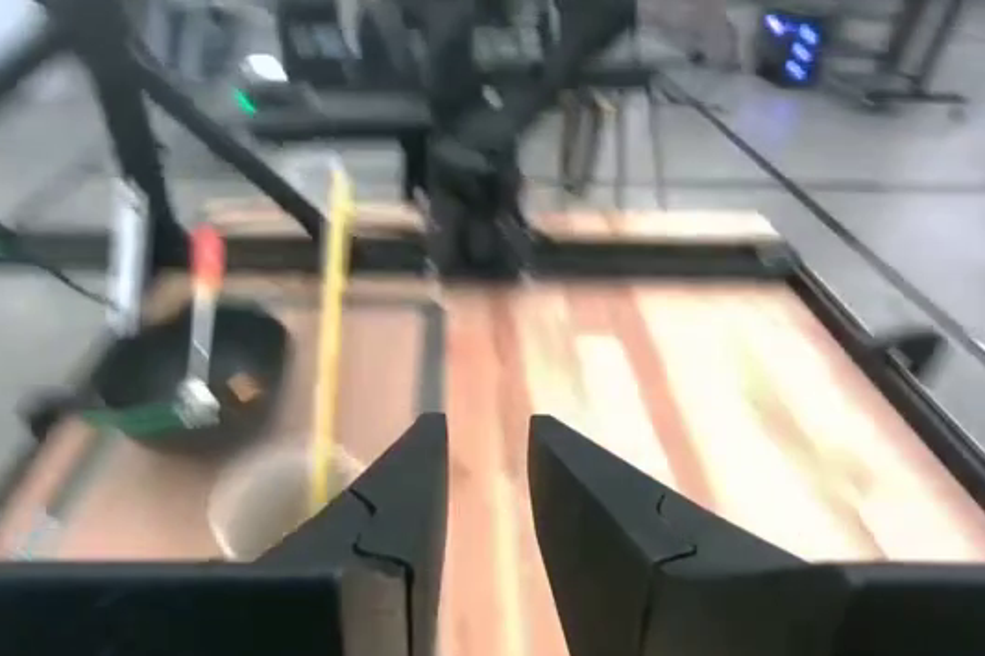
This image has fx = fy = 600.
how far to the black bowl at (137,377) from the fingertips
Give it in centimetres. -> 44.7
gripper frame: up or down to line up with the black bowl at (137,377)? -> down
